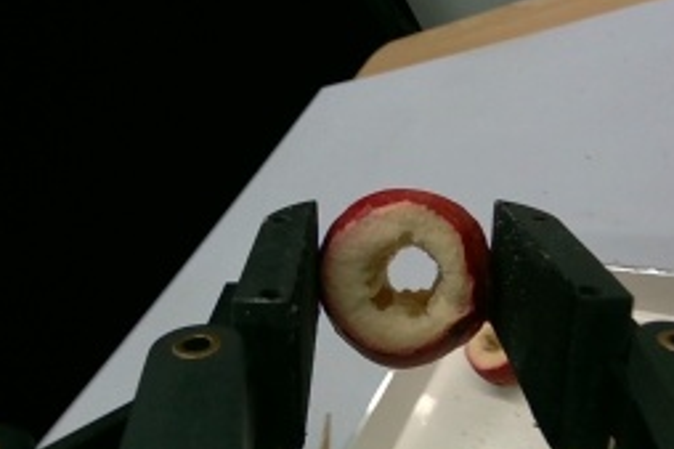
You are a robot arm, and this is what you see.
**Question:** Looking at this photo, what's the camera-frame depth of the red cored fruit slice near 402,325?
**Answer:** 0.081 meters

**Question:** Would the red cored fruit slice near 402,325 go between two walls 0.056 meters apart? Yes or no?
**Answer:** Yes

